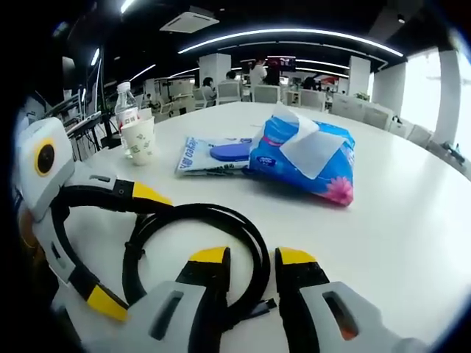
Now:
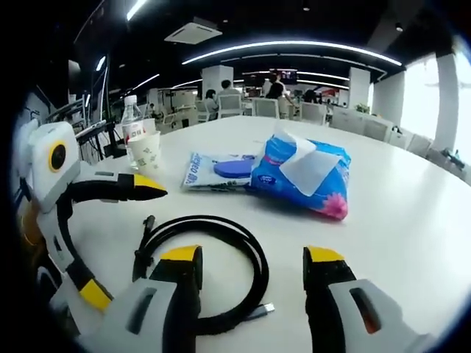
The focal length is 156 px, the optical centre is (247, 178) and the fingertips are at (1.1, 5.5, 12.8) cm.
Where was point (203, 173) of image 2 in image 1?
[199, 157]
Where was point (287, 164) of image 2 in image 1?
[288, 144]
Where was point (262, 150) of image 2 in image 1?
[260, 132]
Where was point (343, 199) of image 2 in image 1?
[349, 183]
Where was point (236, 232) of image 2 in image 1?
[234, 220]
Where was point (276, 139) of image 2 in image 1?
[276, 119]
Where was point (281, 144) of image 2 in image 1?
[281, 124]
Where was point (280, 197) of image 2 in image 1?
[281, 180]
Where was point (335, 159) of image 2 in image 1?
[340, 141]
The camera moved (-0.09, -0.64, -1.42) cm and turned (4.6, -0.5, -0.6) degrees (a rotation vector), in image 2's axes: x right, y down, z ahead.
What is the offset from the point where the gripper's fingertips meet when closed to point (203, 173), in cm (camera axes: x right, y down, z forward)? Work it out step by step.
In image 1: (199, 157)
Lens distortion: small
With the camera's turn undone = (199, 157) rotated by (-4.6, 0.5, 0.6) degrees = (201, 169)
Disparity in y = 169 - 173 = -4 px, too small to triangulate
Depth by eye ≈ 26.9 cm
Right of the camera ≈ -7.7 cm
Down from the camera ≈ -1.0 cm
From the fingertips = (right, down, depth) - fingertips = (-7.7, -1.0, 26.9) - (1.1, 5.5, 12.8) = (-8.8, -6.5, 14.1) cm
If I closed now, would that point be between the fingertips? no
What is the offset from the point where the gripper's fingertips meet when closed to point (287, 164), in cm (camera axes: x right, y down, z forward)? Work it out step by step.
In image 1: (288, 144)
Lens distortion: small
With the camera's turn undone = (288, 144) rotated by (-4.6, 0.5, 0.6) degrees = (289, 157)
Disparity in y = 157 - 164 = -7 px, too small to triangulate
Depth by eye ≈ 18.3 cm
Right of the camera = (x - centre x) * depth / focal length = (287 - 247) * 18.3 / 156 = 4.7 cm
Down from the camera = (y - centre y) * depth / focal length = (164 - 178) * 18.3 / 156 = -1.6 cm
From the fingertips = (right, down, depth) - fingertips = (4.7, -1.6, 18.3) - (1.1, 5.5, 12.8) = (3.6, -7.1, 5.5) cm
If I closed now, would that point be between the fingertips? no
